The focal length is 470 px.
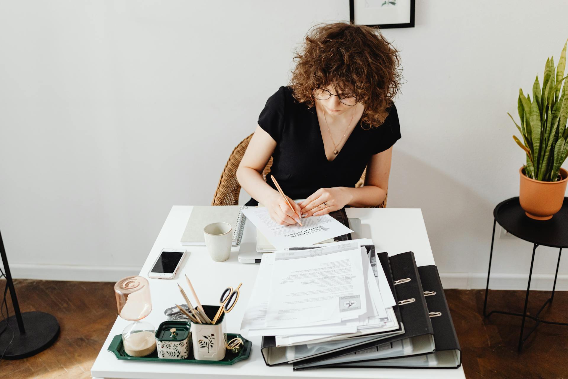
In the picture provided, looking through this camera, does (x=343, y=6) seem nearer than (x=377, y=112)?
No

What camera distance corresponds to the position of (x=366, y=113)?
1.75 metres

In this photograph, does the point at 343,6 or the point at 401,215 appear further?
the point at 343,6

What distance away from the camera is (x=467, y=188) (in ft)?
7.94

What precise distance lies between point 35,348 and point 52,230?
726mm

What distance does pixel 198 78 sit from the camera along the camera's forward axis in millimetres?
2275

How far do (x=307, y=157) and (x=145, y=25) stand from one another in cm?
105

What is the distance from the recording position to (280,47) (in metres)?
2.20

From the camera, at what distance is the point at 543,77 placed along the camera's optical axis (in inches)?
78.3

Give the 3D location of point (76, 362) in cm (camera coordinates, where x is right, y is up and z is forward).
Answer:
(-95, -79, 214)

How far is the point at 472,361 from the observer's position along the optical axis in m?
2.11

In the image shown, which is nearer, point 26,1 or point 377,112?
point 377,112

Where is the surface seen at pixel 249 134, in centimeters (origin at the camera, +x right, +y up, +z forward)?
(-18, 28, 239)

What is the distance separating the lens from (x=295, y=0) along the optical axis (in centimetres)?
211

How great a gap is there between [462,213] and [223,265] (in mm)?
1592

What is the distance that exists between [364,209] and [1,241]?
161cm

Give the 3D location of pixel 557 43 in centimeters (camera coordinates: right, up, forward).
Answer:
(122, 65, 210)

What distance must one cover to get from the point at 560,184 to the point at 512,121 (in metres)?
0.44

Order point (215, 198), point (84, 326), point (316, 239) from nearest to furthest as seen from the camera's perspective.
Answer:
point (316, 239) < point (215, 198) < point (84, 326)

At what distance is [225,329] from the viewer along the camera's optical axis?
103cm

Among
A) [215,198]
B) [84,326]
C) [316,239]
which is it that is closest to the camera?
[316,239]

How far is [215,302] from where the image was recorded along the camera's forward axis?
1.21 metres

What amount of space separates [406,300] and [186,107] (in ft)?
5.31
